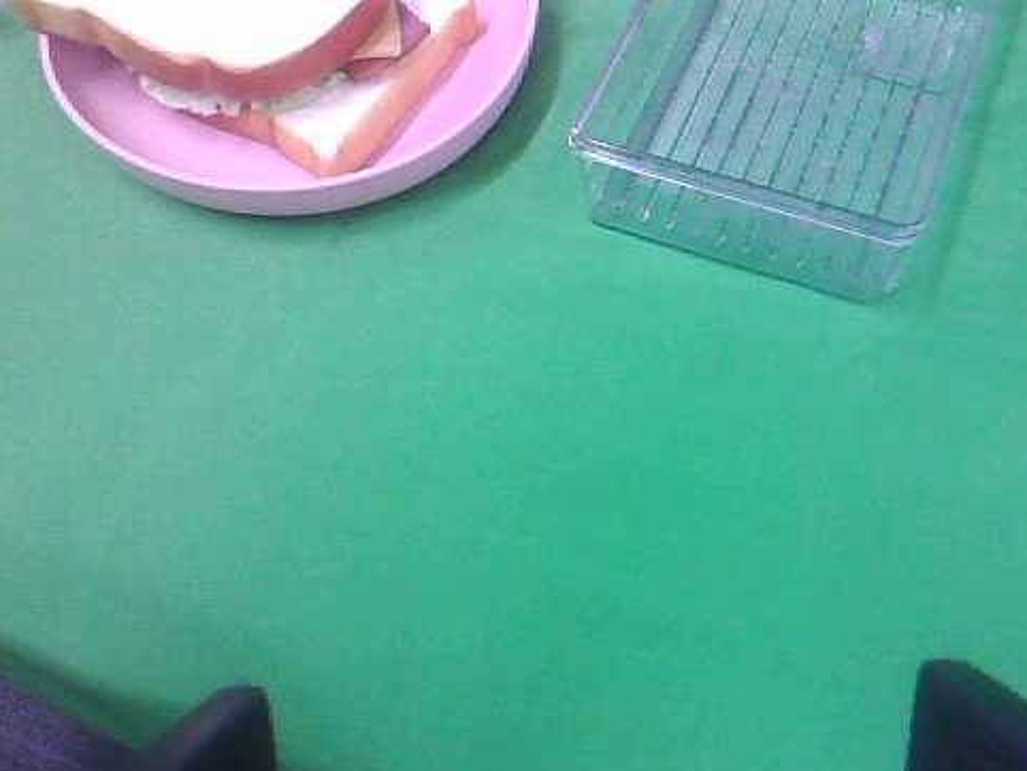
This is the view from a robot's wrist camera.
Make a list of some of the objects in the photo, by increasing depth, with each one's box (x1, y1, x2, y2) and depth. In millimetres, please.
- sandwich: [11, 0, 484, 177]; 432 mm
- pink plate: [40, 0, 539, 215]; 436 mm
- clear plastic container: [571, 0, 997, 300]; 449 mm

